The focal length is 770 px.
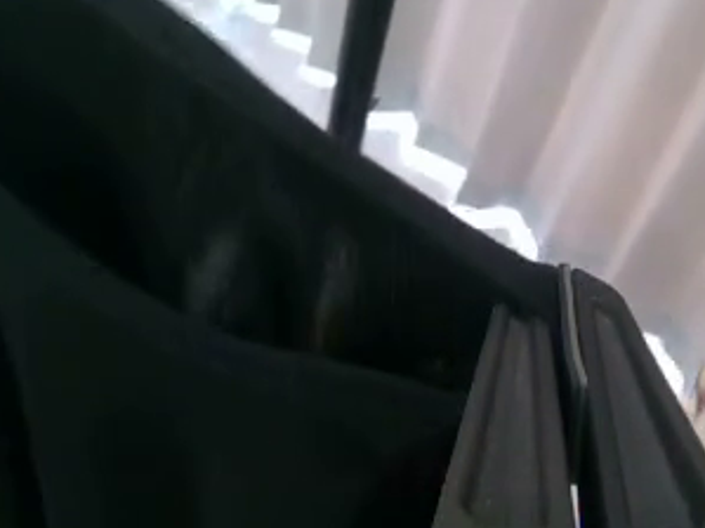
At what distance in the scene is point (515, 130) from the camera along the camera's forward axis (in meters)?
1.55

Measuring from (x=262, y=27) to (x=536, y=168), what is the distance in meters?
0.83

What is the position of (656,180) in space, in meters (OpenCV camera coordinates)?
(0.546, -0.154, 1.319)

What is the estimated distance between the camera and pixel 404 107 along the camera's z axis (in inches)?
71.27

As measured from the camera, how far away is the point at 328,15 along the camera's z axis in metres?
1.80

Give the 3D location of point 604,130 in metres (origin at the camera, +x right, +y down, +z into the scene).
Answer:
(0.462, -0.247, 1.362)

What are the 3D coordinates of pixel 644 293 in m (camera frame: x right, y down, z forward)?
(0.567, 0.054, 1.418)

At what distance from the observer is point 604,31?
128.2cm

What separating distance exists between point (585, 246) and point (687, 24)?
515 mm

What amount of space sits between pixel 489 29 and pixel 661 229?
1.684 feet

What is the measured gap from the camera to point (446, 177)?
1704 millimetres

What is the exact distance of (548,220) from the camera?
1.58 meters

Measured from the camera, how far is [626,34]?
1245 millimetres

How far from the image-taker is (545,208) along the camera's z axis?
5.173ft

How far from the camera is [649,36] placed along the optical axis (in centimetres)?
120.3

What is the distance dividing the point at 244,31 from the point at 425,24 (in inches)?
21.49

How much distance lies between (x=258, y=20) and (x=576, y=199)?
98.4 cm
